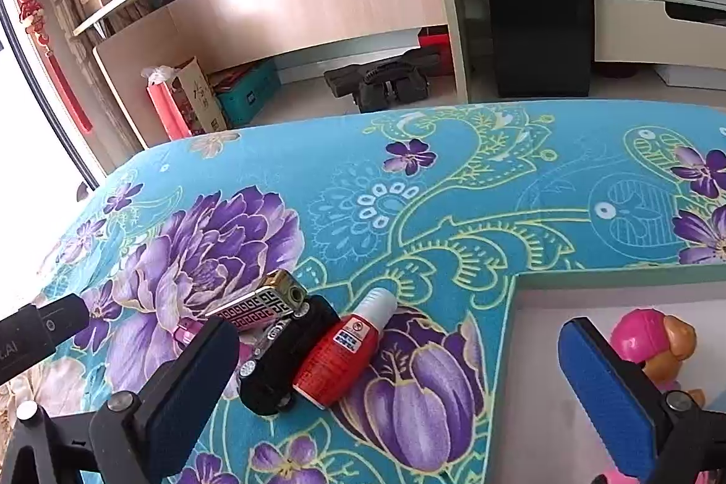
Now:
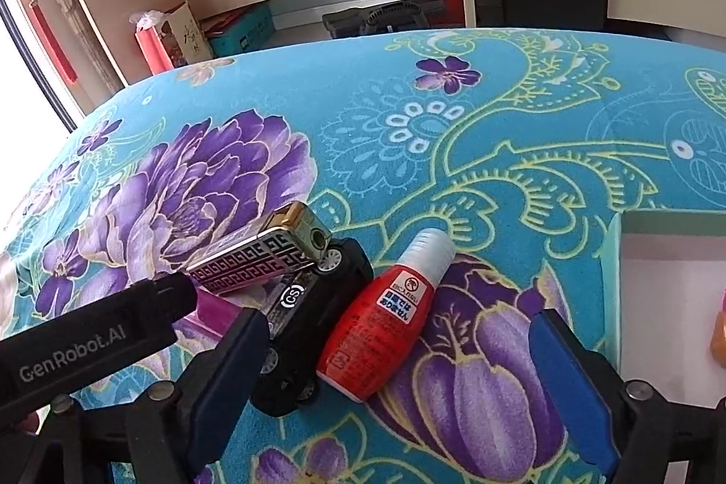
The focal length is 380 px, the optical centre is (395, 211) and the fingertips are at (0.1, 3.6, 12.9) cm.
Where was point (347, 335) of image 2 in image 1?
[313, 361]
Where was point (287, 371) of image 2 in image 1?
[271, 385]
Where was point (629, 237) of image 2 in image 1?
[532, 293]
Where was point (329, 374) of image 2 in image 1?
[303, 388]
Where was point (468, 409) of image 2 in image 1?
[402, 418]
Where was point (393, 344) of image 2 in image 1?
[345, 368]
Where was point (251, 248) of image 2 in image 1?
[251, 300]
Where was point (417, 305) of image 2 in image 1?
[361, 341]
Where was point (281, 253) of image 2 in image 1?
[271, 304]
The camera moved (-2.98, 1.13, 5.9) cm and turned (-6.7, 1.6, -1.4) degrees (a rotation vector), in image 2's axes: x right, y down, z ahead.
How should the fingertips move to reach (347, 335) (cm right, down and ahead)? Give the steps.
In image 1: (313, 361)
Lens distortion: too large to triangulate
Estimated depth ≈ 12.9 cm
Right of the camera ≈ -1.7 cm
Down from the camera ≈ 4.4 cm
Offset = (right, down, depth) − fingertips = (-1.7, 4.4, 12.9) − (0.1, 3.6, 12.9) = (-1.8, 0.8, 0.0) cm
Between the fingers? yes
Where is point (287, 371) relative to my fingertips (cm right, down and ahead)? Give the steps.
In image 1: (271, 385)
Lens distortion: too large to triangulate
Estimated depth ≈ 12.1 cm
Right of the camera ≈ -3.8 cm
Down from the camera ≈ 5.6 cm
Offset = (right, down, depth) − fingertips = (-3.8, 5.6, 12.1) − (0.1, 3.6, 12.9) = (-3.9, 2.0, -0.8) cm
Between the fingers? maybe
